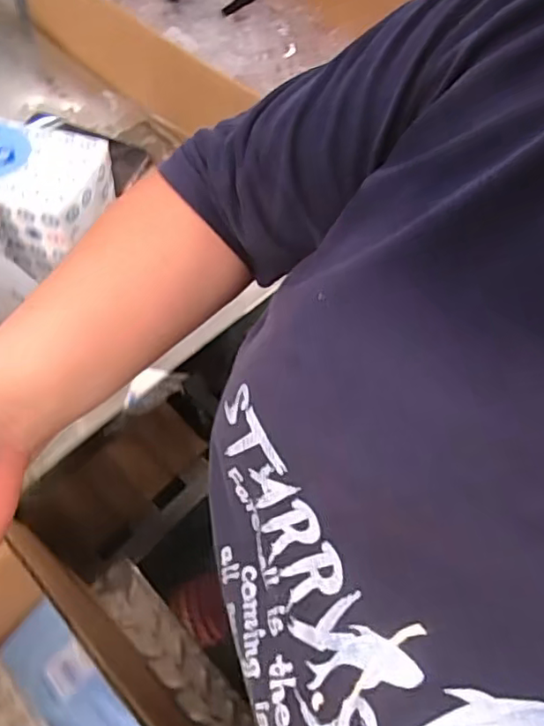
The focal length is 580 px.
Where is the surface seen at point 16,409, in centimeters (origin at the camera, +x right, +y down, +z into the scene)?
(-11.5, 1.9, 25.8)

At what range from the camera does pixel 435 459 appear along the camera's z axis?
0.627 ft

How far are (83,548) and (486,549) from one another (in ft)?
3.171

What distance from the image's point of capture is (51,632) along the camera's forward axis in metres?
0.587

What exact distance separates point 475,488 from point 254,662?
0.380ft

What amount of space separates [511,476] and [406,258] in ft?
0.237

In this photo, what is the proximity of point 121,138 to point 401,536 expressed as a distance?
644 millimetres

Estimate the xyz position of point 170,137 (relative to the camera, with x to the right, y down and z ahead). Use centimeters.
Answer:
(-13.4, -29.9, 71.4)

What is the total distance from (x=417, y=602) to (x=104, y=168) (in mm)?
398

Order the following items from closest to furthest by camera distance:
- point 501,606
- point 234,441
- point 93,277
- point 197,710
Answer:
1. point 501,606
2. point 234,441
3. point 93,277
4. point 197,710

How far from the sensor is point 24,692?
0.550 meters

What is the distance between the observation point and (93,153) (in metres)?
0.455

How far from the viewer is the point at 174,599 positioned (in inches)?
45.32

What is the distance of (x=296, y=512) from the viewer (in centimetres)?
22.9

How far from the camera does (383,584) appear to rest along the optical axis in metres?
0.206

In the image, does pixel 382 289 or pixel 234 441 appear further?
pixel 234 441

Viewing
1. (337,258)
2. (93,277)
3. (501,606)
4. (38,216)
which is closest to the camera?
(501,606)

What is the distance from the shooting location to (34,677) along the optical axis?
0.562 metres

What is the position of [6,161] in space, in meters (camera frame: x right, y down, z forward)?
(-0.219, -0.166, 0.440)

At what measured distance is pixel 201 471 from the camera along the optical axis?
115.1 centimetres

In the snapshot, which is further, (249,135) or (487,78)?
(249,135)

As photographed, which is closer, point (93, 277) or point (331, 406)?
point (331, 406)

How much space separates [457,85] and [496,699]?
18.9cm
